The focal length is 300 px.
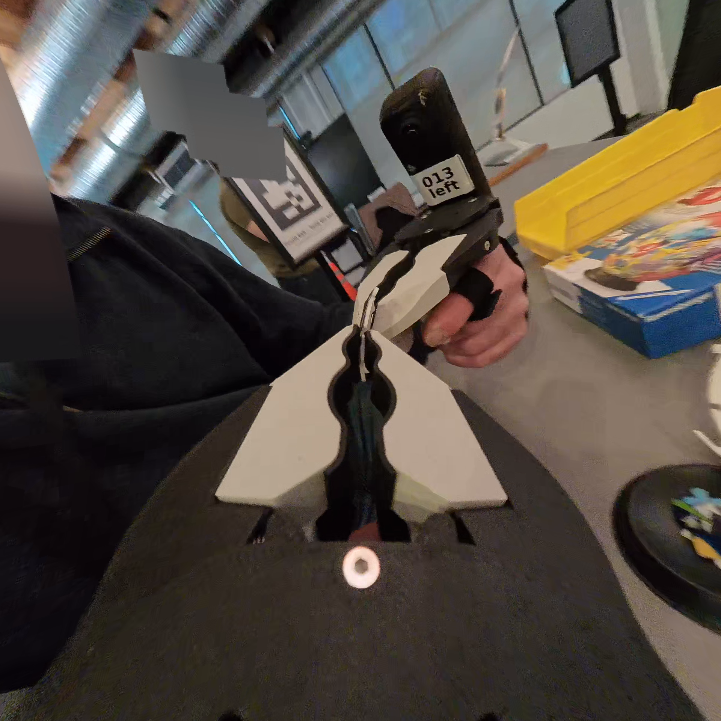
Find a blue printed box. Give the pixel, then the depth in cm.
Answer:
[640, 296], 26.1 cm

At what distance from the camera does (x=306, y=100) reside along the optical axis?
13.763 feet

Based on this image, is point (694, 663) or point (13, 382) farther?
point (13, 382)

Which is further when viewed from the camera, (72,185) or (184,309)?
(72,185)

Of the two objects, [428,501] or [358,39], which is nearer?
[428,501]

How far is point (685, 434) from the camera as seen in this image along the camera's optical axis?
0.204m

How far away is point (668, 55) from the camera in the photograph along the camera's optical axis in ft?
11.030

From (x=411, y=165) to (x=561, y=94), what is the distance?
5.587 meters

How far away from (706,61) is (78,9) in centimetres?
328.6

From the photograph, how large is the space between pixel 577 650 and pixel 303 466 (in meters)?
0.054

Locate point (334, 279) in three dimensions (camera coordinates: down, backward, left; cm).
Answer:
(-24.3, -91.2, 8.0)

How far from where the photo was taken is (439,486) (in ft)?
0.219

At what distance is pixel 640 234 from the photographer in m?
0.341

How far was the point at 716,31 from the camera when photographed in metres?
0.888

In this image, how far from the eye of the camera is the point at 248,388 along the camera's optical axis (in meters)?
0.342

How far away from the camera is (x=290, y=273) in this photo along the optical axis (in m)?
1.449

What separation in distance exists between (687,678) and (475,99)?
5568mm

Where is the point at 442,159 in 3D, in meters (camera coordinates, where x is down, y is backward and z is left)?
(-0.140, -0.211, -0.057)

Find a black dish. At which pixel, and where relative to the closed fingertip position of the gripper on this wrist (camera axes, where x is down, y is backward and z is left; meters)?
(663, 546), offset (0.112, -0.006, -0.158)
